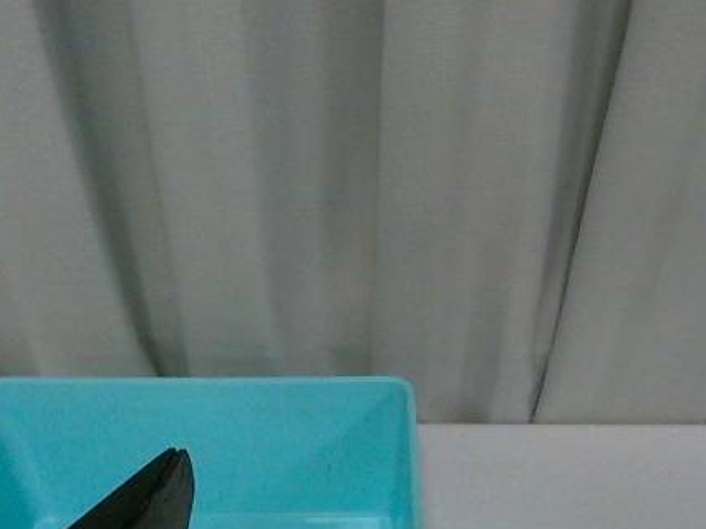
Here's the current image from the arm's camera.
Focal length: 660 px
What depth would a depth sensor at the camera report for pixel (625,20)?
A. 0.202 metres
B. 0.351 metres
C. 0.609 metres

B.

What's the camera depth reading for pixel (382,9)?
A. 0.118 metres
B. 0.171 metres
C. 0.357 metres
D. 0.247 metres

C.

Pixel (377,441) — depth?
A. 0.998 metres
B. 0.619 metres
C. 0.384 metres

C.

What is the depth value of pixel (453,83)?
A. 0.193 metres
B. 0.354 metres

B.

